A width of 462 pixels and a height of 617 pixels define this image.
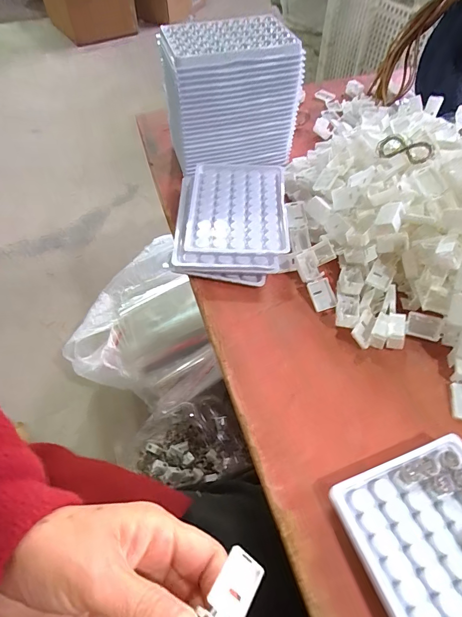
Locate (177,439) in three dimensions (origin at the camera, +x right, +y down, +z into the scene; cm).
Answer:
(-10.6, 25.9, 72.4)

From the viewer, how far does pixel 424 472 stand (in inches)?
8.86

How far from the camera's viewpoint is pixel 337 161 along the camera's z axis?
37.5cm

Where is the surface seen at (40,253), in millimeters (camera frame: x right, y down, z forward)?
(-558, -162, 1071)

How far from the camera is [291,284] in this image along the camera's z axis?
33.8cm

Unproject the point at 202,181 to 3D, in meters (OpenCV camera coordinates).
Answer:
(-0.030, -0.134, 0.386)

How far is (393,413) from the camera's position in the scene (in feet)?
0.882

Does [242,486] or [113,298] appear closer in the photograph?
[242,486]

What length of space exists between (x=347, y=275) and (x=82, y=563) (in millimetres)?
281

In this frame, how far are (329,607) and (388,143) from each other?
0.363 meters

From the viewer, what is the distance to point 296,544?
0.717 feet

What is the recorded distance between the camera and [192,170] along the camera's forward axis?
15.62 inches

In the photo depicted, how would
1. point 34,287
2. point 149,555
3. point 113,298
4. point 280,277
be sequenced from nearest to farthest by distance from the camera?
1. point 149,555
2. point 280,277
3. point 113,298
4. point 34,287

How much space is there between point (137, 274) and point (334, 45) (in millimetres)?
1101

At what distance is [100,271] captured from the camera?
1020mm

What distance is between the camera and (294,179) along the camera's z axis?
0.400 m

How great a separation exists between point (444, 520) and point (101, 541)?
0.636 feet

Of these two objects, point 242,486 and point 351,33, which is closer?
point 242,486

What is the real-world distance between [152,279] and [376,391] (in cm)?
61.3

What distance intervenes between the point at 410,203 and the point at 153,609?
0.329m

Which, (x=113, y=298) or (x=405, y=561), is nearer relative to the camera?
(x=405, y=561)

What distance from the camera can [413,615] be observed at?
189 millimetres

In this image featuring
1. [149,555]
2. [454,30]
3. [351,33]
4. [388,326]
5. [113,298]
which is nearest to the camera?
[149,555]
